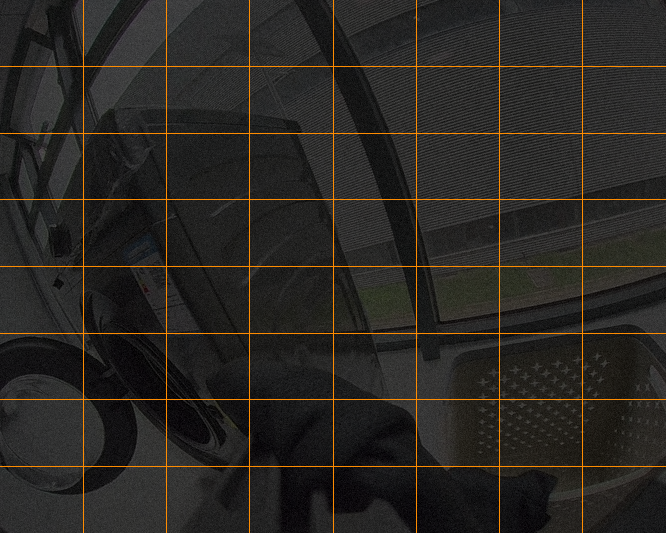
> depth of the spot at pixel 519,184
70.6 centimetres
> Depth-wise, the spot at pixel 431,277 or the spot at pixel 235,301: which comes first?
The spot at pixel 235,301
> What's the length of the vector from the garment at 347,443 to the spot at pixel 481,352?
44.4 centimetres
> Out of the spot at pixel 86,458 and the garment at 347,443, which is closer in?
The garment at 347,443
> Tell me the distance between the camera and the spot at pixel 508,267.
81.9 centimetres
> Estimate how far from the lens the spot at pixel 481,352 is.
41.2 centimetres
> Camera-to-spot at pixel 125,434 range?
43.3 centimetres
